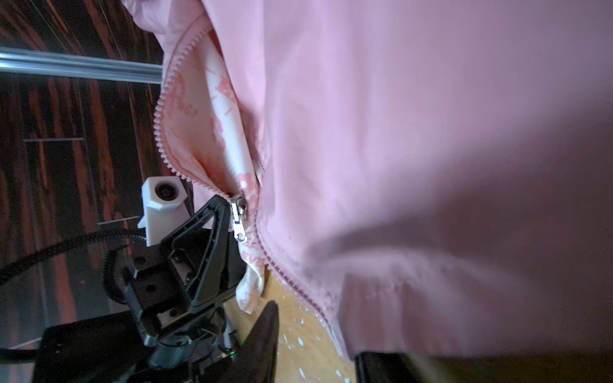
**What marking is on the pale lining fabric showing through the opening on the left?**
A reddish-pink print

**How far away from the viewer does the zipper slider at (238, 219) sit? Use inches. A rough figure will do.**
6 inches

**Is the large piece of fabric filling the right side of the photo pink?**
Yes, it is pink.

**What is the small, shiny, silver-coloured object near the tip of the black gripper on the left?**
It is the metal slider and pull of a zipper.

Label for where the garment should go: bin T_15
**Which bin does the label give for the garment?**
Bin T_15

